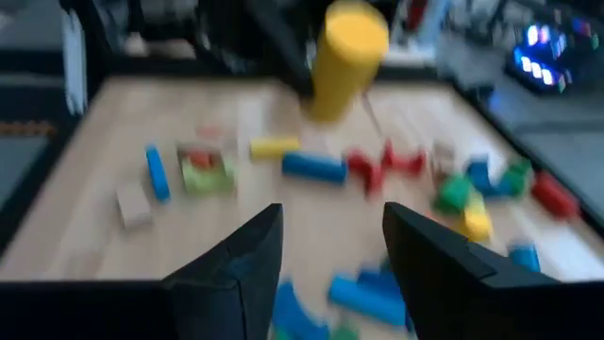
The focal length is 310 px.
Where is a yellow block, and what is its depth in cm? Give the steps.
Location: (267, 147)
Edges: (250, 148), (299, 147)
Size in pixels = √((299 - 250)² + (148 - 147)²) = 49 px
Physical size ≈ 7.2 cm
Distance = focal length × physical size / size in pixels = 310 × 7.2 / 49 = 45.6 cm
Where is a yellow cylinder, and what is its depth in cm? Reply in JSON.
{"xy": [353, 41], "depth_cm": 12.9}
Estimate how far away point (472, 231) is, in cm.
32.8
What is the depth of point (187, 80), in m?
0.589
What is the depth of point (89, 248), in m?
0.322
